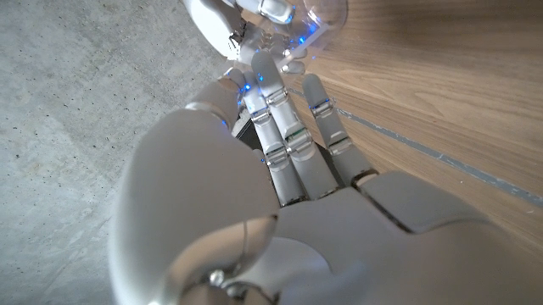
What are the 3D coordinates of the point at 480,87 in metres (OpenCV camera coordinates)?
(0.189, -0.057, 0.168)

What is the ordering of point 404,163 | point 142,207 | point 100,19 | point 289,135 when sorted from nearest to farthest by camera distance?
point 142,207 < point 289,135 < point 404,163 < point 100,19

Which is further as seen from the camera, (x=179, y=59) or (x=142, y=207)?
(x=179, y=59)

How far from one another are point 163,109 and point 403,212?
85.1cm

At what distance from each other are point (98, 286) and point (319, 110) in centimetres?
137.0

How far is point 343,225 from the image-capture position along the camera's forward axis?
0.061m

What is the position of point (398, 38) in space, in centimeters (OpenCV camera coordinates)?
(13.2, -11.0, 19.0)

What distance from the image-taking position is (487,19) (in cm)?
13.4

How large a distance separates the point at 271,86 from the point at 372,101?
0.789 ft

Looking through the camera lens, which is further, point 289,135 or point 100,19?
point 100,19

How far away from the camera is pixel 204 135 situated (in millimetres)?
62

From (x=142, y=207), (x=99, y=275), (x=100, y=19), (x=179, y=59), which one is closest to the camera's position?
(x=142, y=207)

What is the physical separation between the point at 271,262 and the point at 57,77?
0.833m

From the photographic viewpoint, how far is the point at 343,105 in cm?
36.3

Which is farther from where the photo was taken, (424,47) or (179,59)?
(179,59)

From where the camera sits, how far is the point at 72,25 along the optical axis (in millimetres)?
528

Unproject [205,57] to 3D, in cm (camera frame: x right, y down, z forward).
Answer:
(-24.5, -36.6, 75.0)

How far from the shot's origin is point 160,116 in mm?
758

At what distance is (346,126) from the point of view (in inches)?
16.45

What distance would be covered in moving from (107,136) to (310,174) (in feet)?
2.785

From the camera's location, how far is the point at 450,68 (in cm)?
17.5

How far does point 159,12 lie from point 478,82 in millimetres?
794

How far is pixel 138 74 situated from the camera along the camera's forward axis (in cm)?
65.8
